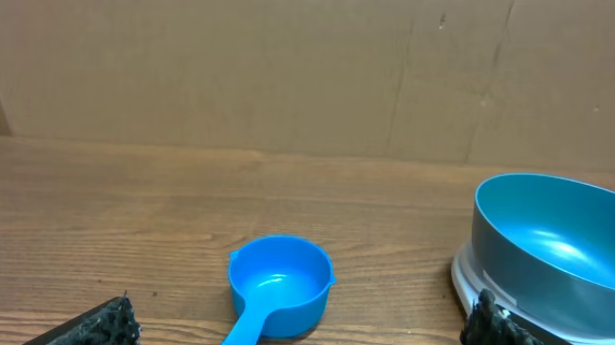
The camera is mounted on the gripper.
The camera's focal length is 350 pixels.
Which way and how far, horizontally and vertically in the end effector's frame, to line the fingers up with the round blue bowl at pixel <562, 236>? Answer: 25.7 centimetres right, 12.1 centimetres down
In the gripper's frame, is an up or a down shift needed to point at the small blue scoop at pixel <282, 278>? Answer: Down
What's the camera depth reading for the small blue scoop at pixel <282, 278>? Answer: Roughly 33.4 centimetres
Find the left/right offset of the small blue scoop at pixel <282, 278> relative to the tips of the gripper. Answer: 2.5 centimetres left
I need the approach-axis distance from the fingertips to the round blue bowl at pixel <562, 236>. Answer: Roughly 22.6 centimetres
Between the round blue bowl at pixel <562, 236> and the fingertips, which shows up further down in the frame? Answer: The fingertips
